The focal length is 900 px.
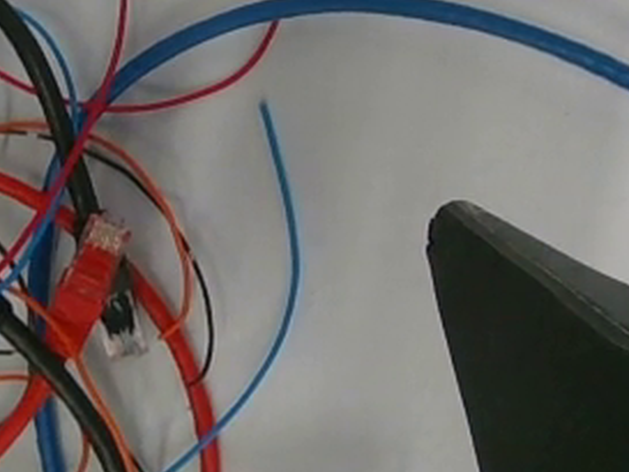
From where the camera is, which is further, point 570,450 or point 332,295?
point 332,295

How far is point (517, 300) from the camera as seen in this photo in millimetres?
118

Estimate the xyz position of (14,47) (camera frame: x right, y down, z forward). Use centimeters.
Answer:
(-7.8, -4.9, 22.5)

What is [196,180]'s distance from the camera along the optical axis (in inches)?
10.15

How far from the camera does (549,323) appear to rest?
0.109 meters

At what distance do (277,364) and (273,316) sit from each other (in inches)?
0.55

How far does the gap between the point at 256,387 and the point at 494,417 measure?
0.477 feet

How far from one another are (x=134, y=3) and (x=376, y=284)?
106 millimetres

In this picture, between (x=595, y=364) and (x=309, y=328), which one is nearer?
(x=595, y=364)

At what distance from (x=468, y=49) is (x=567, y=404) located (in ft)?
0.549

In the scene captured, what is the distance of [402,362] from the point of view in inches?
10.53

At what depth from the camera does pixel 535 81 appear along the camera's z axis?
258mm

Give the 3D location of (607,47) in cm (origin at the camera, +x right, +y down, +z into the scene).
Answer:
(8.0, -5.3, 25.8)

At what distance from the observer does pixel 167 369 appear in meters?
0.265

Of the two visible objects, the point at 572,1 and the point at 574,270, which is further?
the point at 572,1

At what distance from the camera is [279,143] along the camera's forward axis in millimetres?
258

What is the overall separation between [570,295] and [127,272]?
0.539 feet

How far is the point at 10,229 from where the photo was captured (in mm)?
257

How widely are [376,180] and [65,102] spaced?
90 mm

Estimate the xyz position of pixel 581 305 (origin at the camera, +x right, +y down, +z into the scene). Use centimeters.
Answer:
(2.8, 0.7, 10.3)

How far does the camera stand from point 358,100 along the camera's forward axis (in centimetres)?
25.7
